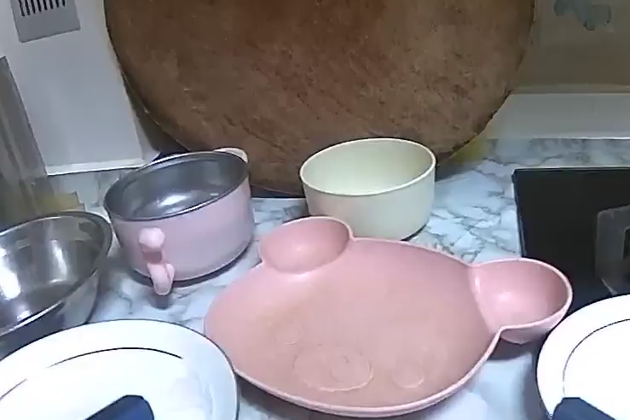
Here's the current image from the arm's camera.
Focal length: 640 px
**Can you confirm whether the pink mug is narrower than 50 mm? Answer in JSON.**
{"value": false}

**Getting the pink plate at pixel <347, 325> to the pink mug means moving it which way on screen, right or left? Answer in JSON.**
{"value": "left"}

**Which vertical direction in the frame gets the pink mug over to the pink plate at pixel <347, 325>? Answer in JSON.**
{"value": "down"}

